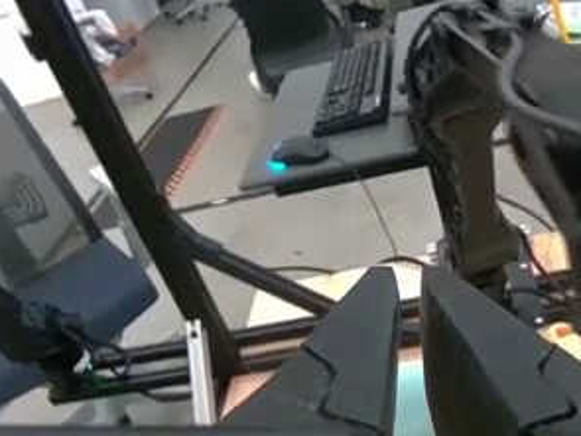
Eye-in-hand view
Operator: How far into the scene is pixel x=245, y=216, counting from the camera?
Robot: ~320.8 centimetres
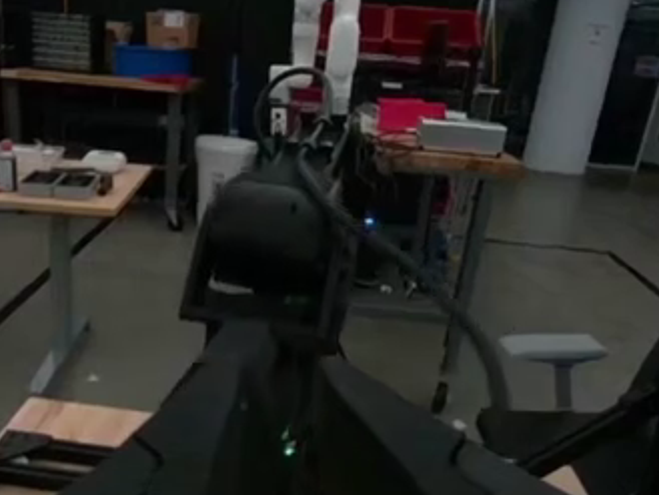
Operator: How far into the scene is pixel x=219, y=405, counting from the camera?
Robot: ~8.1 centimetres
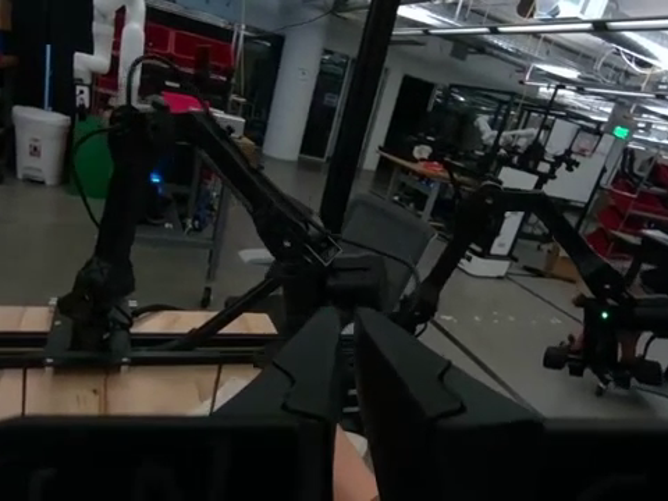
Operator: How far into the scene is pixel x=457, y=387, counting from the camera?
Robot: ~6.8 centimetres
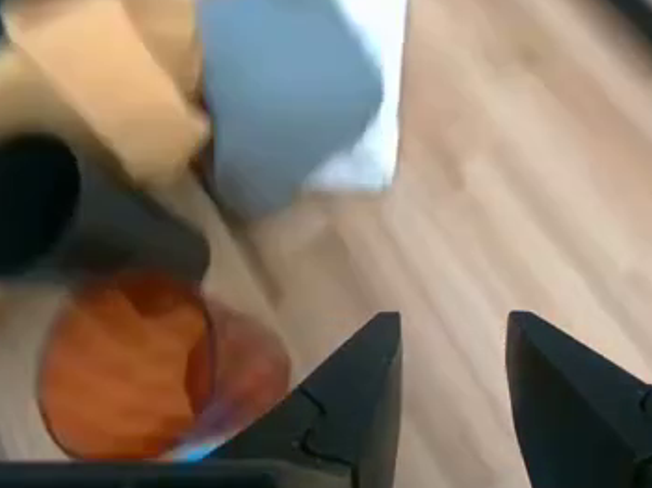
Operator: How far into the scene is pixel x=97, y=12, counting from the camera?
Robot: ~32.1 centimetres
